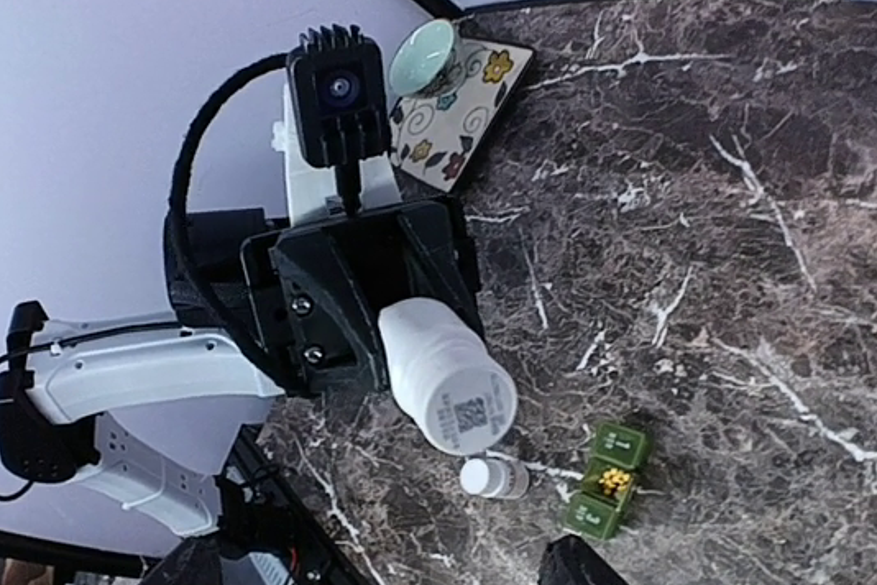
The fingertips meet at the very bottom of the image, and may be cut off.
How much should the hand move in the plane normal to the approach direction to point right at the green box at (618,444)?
Right: 17.7 cm, down: 18.5 cm.
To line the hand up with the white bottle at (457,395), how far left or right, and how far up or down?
Right: 1.8 cm, up: 0.6 cm.
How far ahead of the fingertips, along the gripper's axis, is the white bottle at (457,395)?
Roughly 4.6 cm.
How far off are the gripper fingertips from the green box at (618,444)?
Roughly 34.4 cm.
